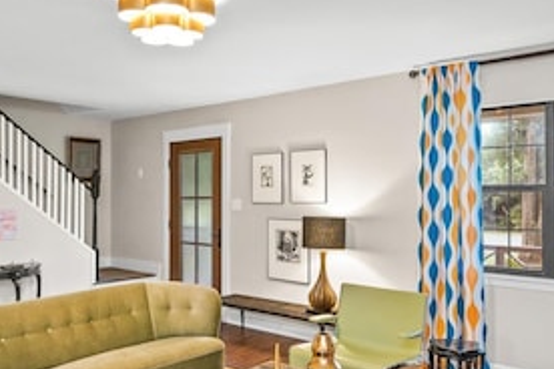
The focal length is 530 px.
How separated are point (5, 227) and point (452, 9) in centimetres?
465

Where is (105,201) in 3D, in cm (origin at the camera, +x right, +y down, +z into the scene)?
(-252, 26, 766)

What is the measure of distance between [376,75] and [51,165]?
3756 mm

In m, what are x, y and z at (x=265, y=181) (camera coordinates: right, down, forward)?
(-0.14, -0.02, 5.80)

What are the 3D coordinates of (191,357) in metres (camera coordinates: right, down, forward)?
(-0.58, 1.17, 3.52)

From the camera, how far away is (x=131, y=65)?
4.49 meters

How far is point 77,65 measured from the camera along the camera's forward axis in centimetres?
448

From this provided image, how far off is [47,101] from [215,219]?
244 cm

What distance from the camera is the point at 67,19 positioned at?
333cm

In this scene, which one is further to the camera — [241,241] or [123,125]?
[123,125]

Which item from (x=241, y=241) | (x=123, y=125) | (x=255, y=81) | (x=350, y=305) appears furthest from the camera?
(x=123, y=125)

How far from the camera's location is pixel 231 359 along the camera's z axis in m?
4.74

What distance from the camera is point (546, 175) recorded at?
4163 millimetres

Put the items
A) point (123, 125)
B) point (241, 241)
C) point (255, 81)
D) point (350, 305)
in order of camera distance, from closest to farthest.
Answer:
point (350, 305) → point (255, 81) → point (241, 241) → point (123, 125)

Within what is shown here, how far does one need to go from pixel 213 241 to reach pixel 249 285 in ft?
2.57

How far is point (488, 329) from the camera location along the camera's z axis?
14.1ft

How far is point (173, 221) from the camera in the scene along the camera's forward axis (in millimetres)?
6831

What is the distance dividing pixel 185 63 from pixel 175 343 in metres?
2.24

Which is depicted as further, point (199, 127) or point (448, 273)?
point (199, 127)

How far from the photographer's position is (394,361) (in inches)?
138

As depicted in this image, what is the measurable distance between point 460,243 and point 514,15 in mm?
1790

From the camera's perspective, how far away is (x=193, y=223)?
6.66 m

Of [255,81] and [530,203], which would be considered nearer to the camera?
[530,203]
